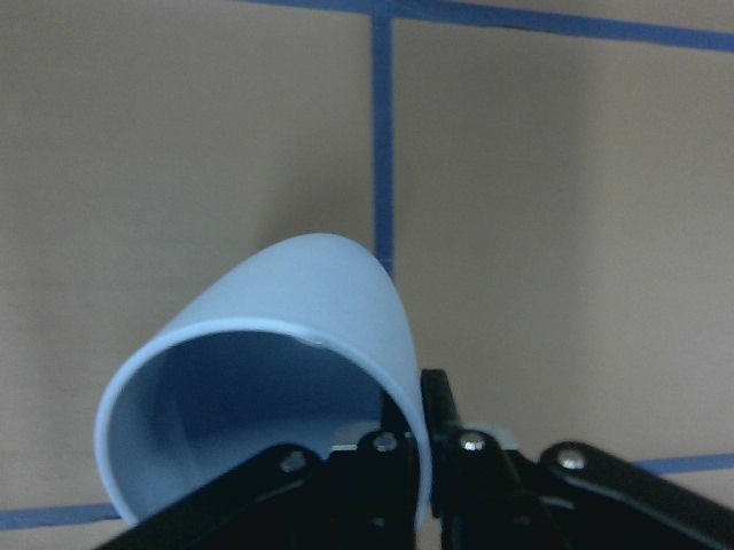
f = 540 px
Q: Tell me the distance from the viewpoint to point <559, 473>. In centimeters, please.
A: about 10.4 centimeters
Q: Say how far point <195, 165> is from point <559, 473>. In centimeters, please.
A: about 20.8 centimeters
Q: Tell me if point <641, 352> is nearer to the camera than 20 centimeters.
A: nope
